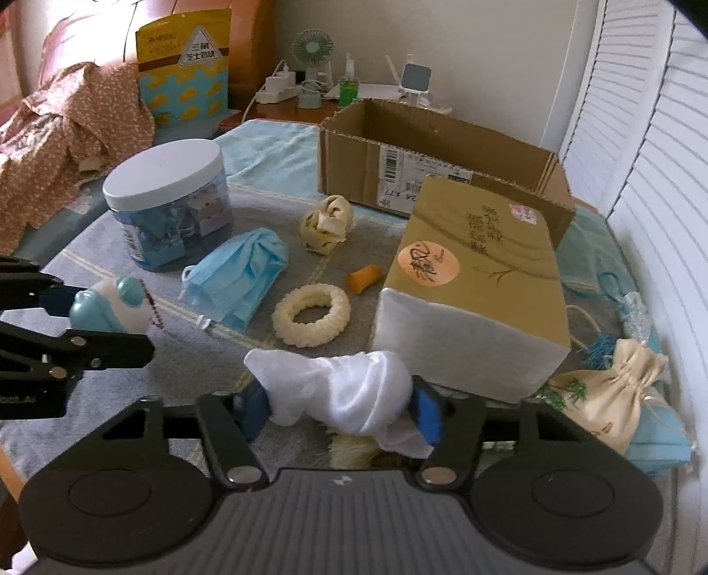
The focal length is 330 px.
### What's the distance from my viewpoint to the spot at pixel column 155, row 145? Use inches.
It's roughly 23.6 inches from the lens.

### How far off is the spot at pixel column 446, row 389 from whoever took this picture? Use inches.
I'd estimate 6.8 inches.

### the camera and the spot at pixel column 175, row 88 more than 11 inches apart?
Yes.

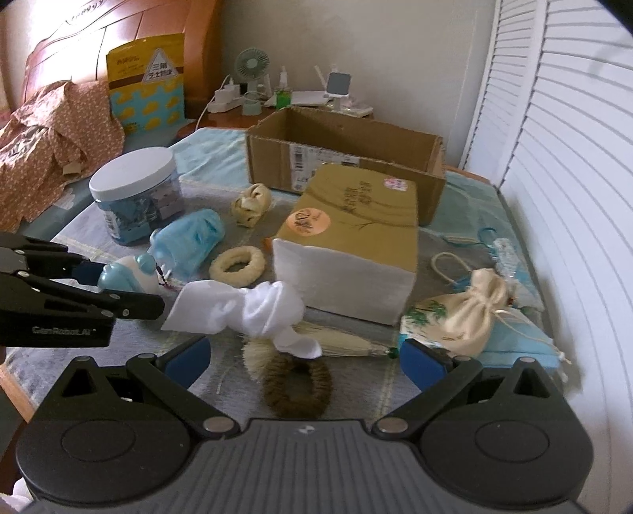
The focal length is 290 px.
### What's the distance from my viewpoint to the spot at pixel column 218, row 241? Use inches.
It's roughly 10.2 inches from the lens.

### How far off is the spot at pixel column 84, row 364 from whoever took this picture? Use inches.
I'd estimate 2.7 inches.

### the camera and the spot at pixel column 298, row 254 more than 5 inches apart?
Yes.

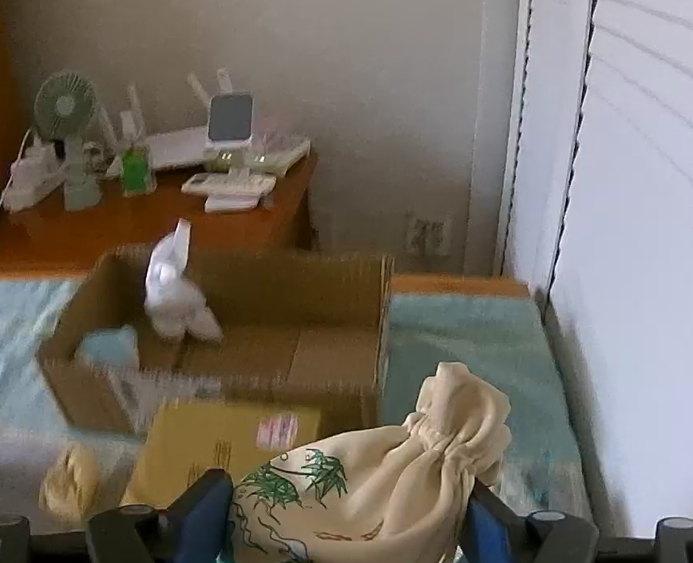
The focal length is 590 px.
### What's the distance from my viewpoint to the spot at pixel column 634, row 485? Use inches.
It's roughly 11.7 inches from the lens.

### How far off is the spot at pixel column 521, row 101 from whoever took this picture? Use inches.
I'd estimate 34.6 inches.

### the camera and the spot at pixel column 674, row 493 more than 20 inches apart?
No.

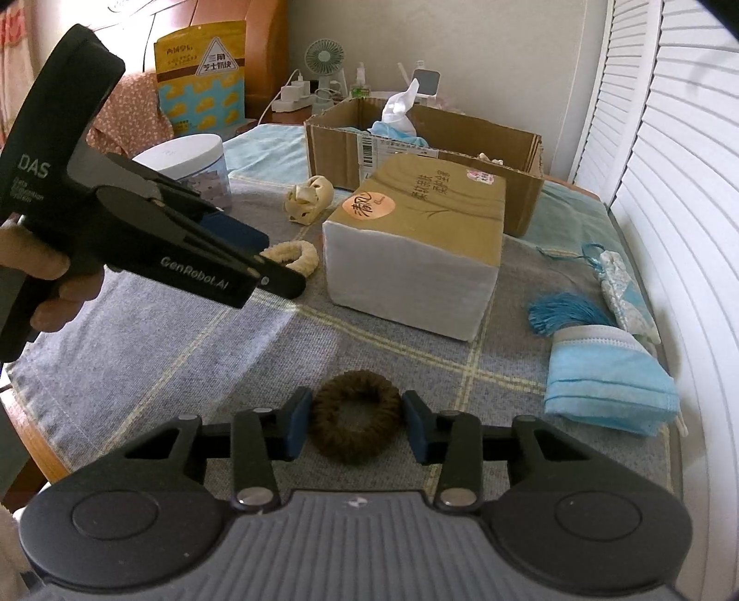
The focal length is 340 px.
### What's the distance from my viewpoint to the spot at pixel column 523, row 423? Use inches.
It's roughly 3.4 inches from the lens.

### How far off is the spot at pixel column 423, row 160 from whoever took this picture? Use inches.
I'd estimate 9.7 inches.

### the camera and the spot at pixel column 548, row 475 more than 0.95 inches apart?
Yes.

